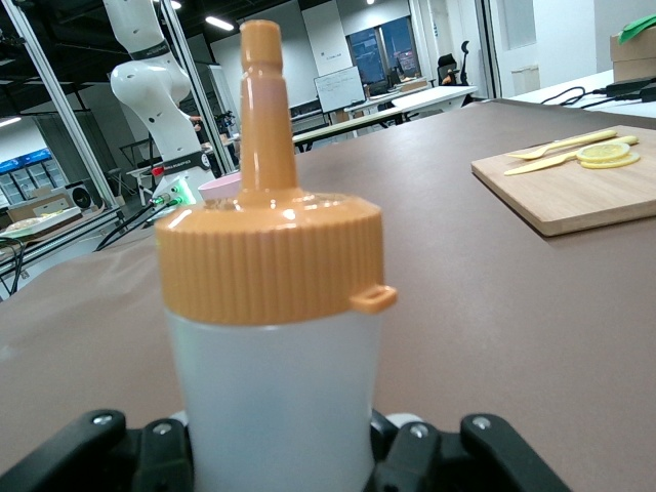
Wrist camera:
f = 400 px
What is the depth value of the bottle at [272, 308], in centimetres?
8.0 cm.
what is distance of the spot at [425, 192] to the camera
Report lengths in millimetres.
640 mm.
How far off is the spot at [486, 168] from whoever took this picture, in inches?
24.3 in.
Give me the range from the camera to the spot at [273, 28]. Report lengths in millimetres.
93 mm.
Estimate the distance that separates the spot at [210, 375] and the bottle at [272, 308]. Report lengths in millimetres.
22 mm.
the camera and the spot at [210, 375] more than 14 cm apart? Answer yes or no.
No.
